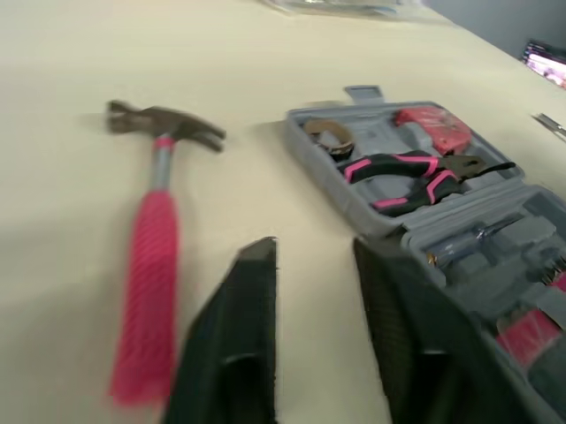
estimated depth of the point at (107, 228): 0.161 metres
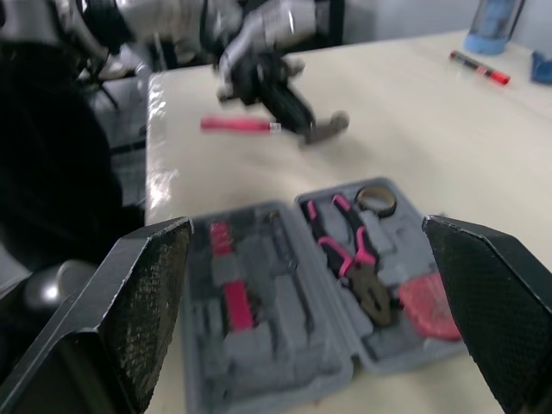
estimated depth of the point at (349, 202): 0.363 metres
